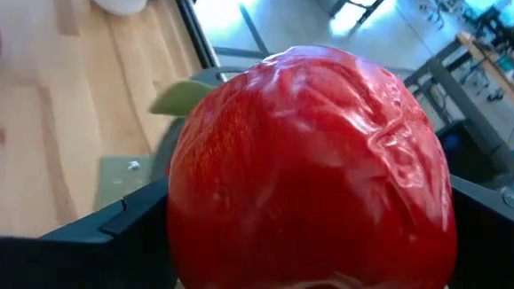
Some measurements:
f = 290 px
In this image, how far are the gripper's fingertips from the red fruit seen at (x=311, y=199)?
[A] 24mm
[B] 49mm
[B]

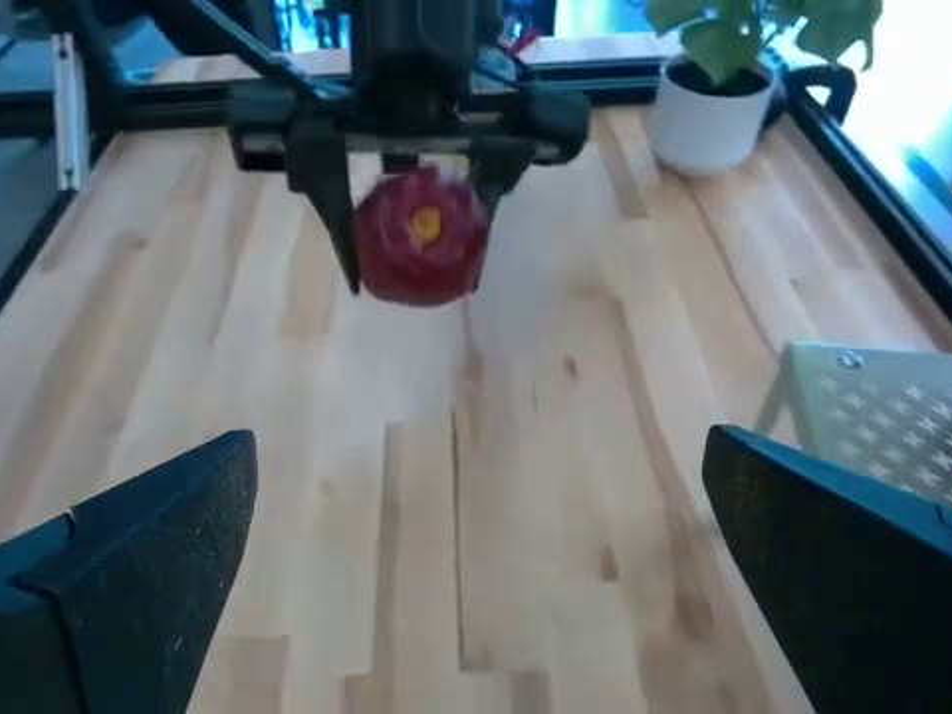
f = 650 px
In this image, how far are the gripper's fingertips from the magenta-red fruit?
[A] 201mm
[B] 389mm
[A]

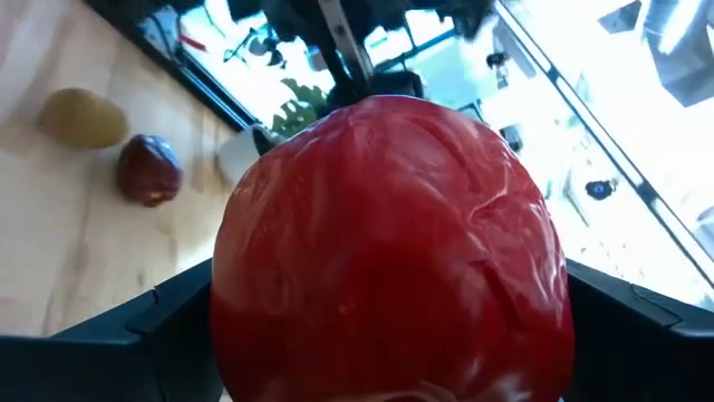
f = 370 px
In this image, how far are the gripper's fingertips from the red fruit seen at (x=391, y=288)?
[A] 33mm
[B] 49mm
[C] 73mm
[B]

